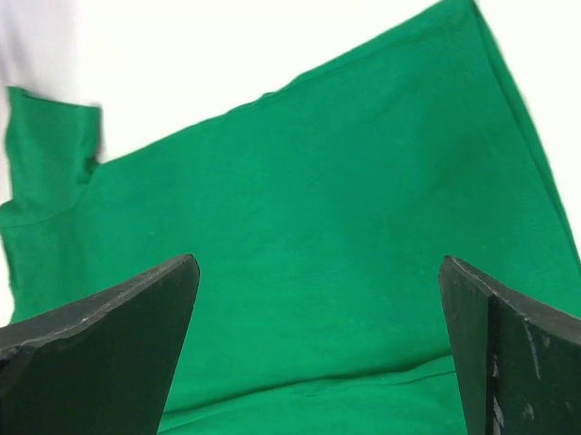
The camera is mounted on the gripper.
what depth is the spot at (13, 181) at
It's roughly 50.7 centimetres from the lens.

How much distance separates the camera from the spot at (410, 177)?
Its depth is about 26.6 centimetres.

Depth-wise, the spot at (160, 146) or the spot at (403, 67): which comes first?
Pretty sure it's the spot at (403, 67).

